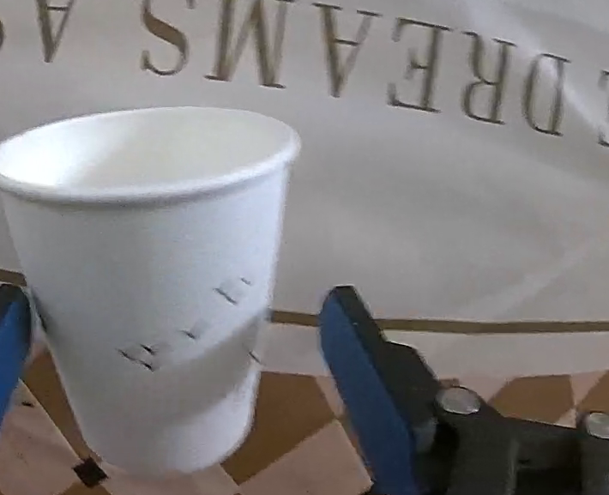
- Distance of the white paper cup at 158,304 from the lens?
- Around 10 cm.
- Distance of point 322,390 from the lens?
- Around 20 cm.
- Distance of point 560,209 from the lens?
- Around 19 cm.
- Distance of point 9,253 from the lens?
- Around 16 cm.
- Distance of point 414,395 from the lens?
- Around 9 cm.
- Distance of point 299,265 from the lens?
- Around 18 cm.
